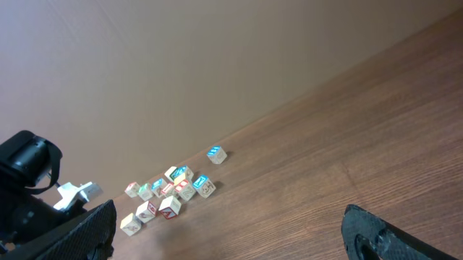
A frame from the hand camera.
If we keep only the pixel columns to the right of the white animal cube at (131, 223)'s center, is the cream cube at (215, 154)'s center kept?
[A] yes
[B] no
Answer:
[A] yes
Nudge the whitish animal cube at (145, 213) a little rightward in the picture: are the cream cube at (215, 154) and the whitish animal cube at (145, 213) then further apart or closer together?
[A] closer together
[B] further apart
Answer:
[A] closer together
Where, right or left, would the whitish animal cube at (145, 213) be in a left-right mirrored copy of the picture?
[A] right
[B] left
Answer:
[A] right
